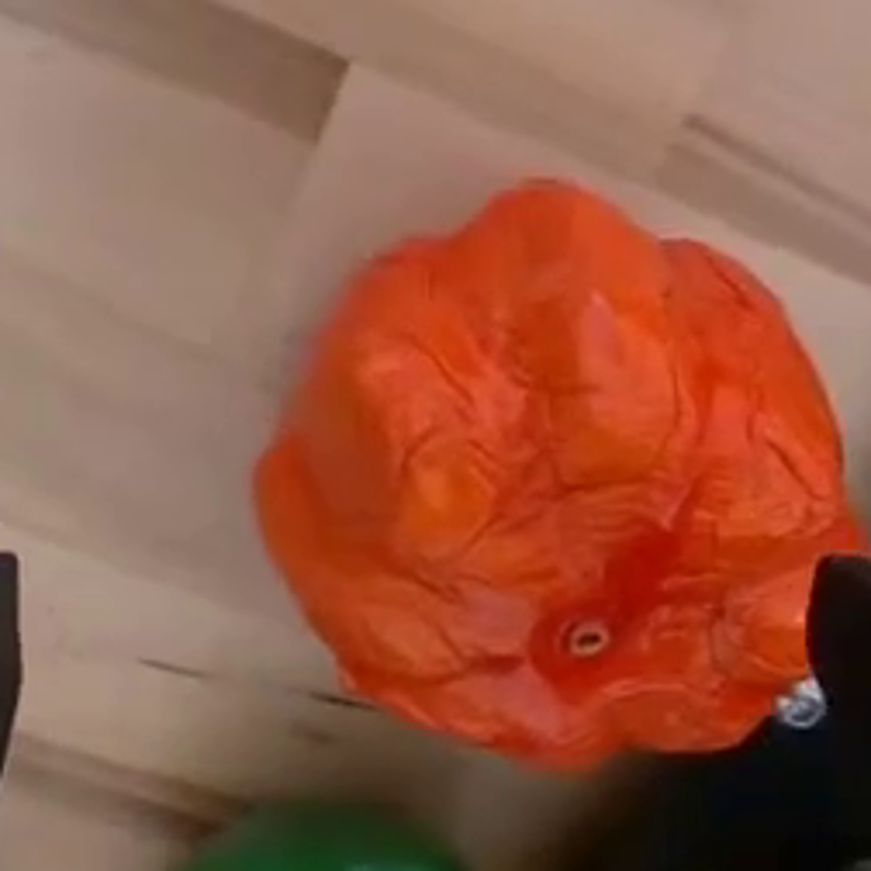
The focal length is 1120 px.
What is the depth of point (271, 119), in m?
0.175
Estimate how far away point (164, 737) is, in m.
0.216
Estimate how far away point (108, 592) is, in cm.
20.5
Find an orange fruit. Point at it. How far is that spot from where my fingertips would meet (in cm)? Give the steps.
Where the fingertips would meet: pixel (428, 594), depth: about 10.9 cm
Orange fruit: pixel (561, 485), depth: about 14.2 cm
Ahead = object depth - fingertip depth = 14.2 - 10.9 = 3.3 cm
Right of the fingertips: about 2.0 cm
Down from the fingertips: about -0.8 cm
Total distance = sqrt(ahead^2 + right^2 + down^2) = sqrt(3.3^2 + 2.0^2 + (-0.8)^2) = 3.9 cm
